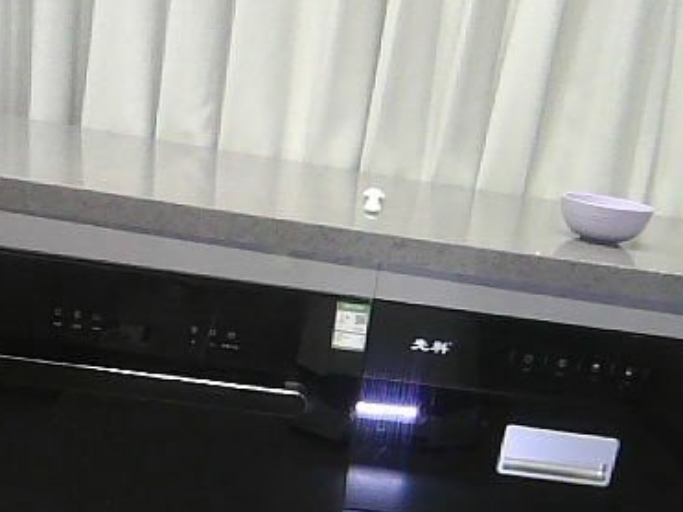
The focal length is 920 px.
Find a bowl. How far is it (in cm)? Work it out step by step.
Position in the image: (597, 216)
Opposite edges: (563, 211), (642, 227)
Size in pixels = √((642 − 563)² + (227 − 211)²) = 81 px
Actual size ≈ 11.5 cm
Distance = focal length × actual size / size in pixels = 920 × 11.5 / 81 = 130.6 cm
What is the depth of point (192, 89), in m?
1.696
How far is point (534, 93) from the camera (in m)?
1.699
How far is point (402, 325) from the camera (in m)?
1.214
